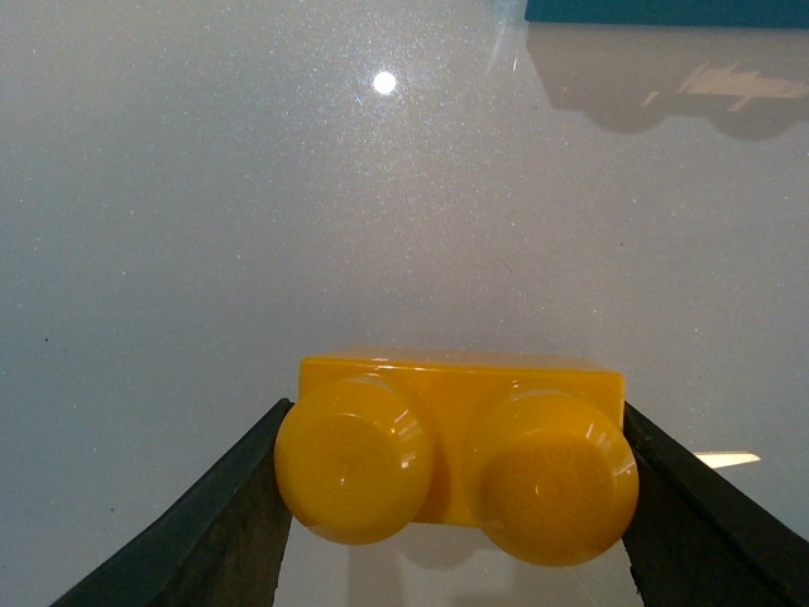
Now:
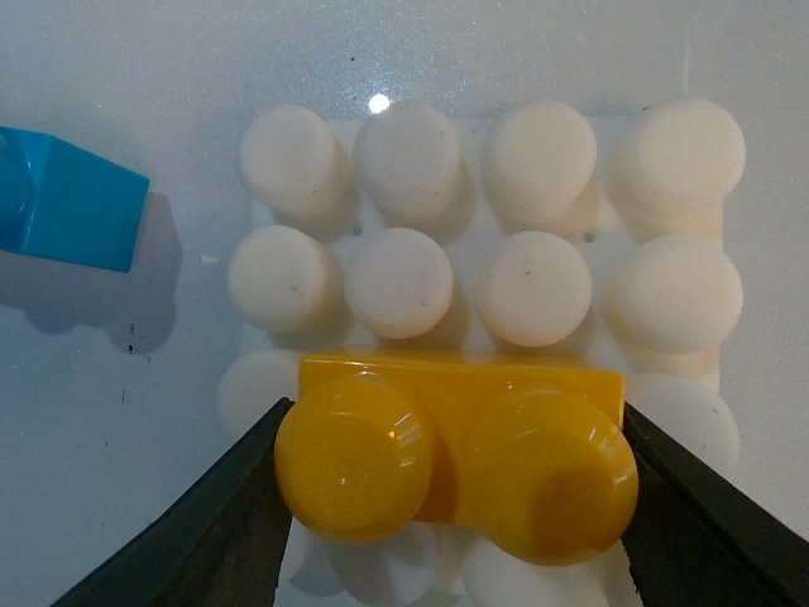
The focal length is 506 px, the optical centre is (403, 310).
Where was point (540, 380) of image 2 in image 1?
moved
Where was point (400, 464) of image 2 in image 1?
moved
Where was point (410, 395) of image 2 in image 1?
moved
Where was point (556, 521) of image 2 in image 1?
moved
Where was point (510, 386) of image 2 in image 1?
moved
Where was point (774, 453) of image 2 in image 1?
out of view
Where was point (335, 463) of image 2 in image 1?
moved
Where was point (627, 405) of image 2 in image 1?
on the gripper
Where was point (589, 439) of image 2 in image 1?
moved
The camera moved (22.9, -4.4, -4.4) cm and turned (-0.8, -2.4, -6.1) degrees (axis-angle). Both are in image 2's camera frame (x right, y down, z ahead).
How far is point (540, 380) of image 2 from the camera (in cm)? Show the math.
Match in image 1: it moved, so can't triangulate
Depth by eye ≈ 8.7 cm
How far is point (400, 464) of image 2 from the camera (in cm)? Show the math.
Match in image 1: it moved, so can't triangulate
Depth by eye ≈ 7.6 cm
